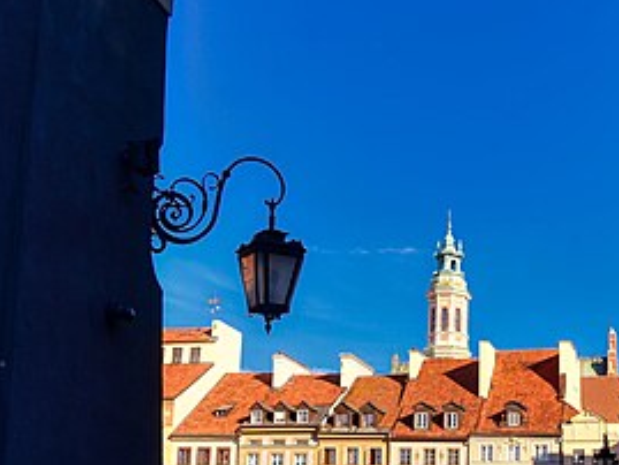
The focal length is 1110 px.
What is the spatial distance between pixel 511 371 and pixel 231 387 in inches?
791

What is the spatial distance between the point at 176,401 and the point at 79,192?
71503 mm

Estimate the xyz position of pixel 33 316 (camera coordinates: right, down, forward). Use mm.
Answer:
(-1514, 471, 6377)

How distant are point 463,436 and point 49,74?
6892cm

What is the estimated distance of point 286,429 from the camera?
7453 cm

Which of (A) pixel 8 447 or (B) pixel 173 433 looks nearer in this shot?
(A) pixel 8 447

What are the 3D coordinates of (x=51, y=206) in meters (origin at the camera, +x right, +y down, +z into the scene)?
(-1.48, -0.15, 6.69)

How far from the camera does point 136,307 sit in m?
7.71

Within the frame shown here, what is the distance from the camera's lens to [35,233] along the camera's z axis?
6.48 meters

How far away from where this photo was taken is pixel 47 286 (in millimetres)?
6548

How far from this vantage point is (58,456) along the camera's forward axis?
21.3ft

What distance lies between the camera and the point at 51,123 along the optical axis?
6.73 m

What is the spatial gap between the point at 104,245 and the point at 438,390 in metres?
71.8

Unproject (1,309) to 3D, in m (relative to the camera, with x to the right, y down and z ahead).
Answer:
(-1.63, 0.42, 6.16)

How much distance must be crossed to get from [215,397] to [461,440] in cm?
1806

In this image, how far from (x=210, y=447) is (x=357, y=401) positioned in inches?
411

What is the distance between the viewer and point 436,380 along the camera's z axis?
258 ft

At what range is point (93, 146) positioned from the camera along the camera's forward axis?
725cm

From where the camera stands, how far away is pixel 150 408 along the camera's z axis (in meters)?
7.75
